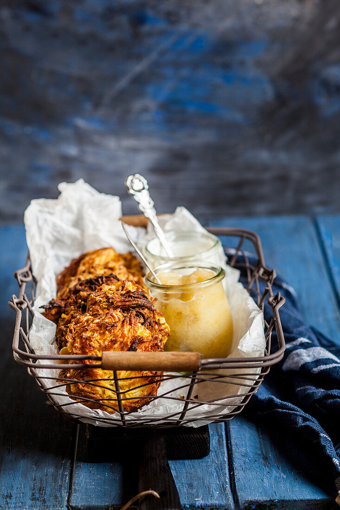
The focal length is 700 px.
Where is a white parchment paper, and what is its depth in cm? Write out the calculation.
Position in the image: (102, 230)
Opposite edges: (32, 202), (234, 406)
Span in pixels = √((234 − 32)² + (406 − 202)²) = 287 px
Physical span ≈ 28.4 cm
Distance = focal length × physical span / span in pixels = 700 × 28.4 / 287 = 69.3 cm
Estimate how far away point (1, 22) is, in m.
0.92
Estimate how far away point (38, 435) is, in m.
0.61
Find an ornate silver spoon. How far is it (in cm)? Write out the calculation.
Position in the image: (146, 206)
Opposite edges: (132, 174), (171, 256)
Span in pixels = √((171 − 132)² + (256 − 174)²) = 91 px
Physical span ≈ 8.3 cm
Distance = focal length × physical span / span in pixels = 700 × 8.3 / 91 = 63.8 cm
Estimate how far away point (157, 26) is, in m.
0.92
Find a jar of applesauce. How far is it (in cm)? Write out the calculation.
Position in the image: (193, 307)
Opposite edges: (170, 263), (219, 356)
Span in pixels = √((219 − 170)² + (356 − 263)²) = 105 px
Physical span ≈ 9.0 cm
Distance = focal length × physical span / span in pixels = 700 × 9.0 / 105 = 60.0 cm
